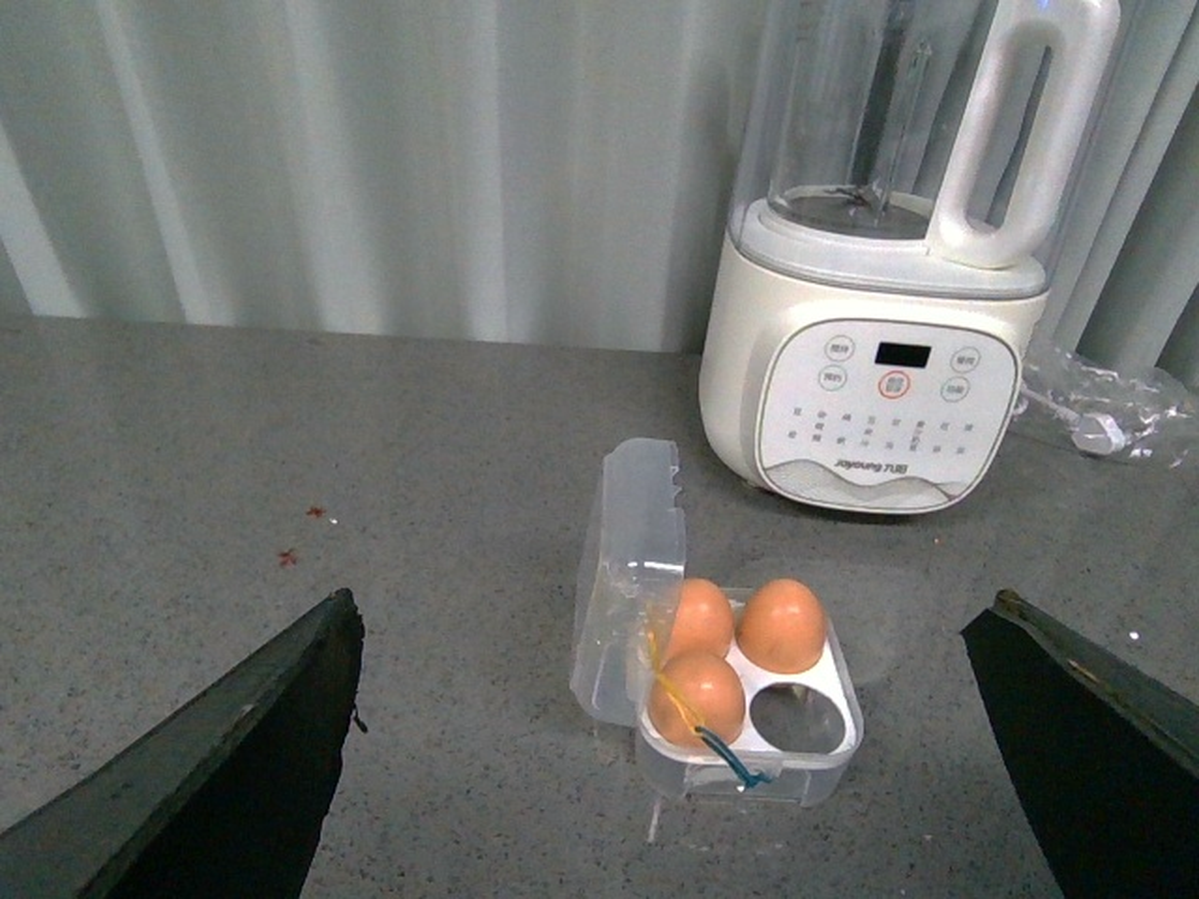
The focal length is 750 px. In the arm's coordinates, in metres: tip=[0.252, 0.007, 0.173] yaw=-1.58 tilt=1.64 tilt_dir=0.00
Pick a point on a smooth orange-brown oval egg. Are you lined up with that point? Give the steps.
Smooth orange-brown oval egg: at (705, 613)
Spot straight below the gripper: below the picture
Offset right in the picture ≈ 0.045 m
Offset up in the picture ≈ 0.202 m
Picture right, in the arm's axes = (cos(yaw), sin(yaw)) = (cos(-1.58), sin(-1.58)) = (-0.009, -1.000)
Picture up, in the arm's axes = (-sin(yaw), cos(yaw)) = (1.000, -0.009)
Move = offset right × picture right + offset up × picture up = 0.045 × (-0.009, -1.000) + 0.202 × (1.000, -0.009) = (0.202, -0.047) m
New position = tip + move = (0.252, 0.007) + (0.202, -0.047) = (0.454, -0.040) m
Distance to move = √(0.202² + (-0.047)²) = 0.207 m
Lined up (within 0.02 m)? 0.207 ≥ 0.02, so no
